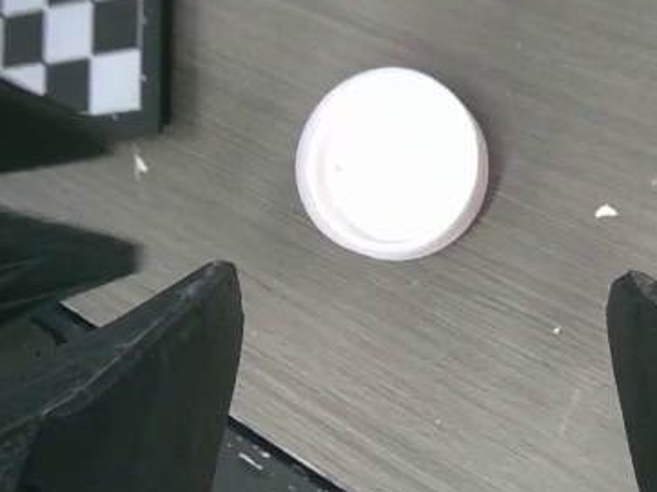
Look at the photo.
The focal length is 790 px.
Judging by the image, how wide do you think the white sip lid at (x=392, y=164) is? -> Approx. 9.8 centimetres.
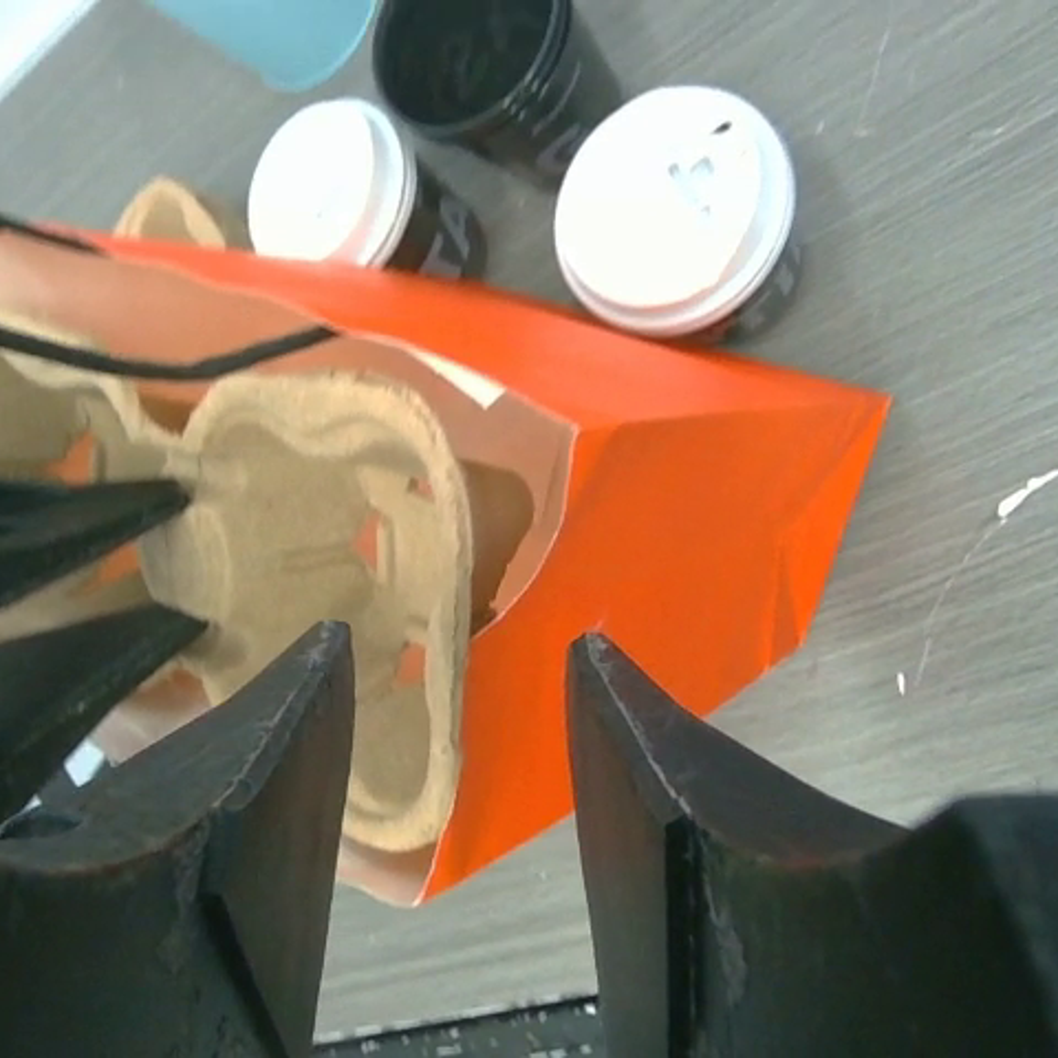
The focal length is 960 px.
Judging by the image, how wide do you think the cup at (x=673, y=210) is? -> Approx. 8.7 centimetres.
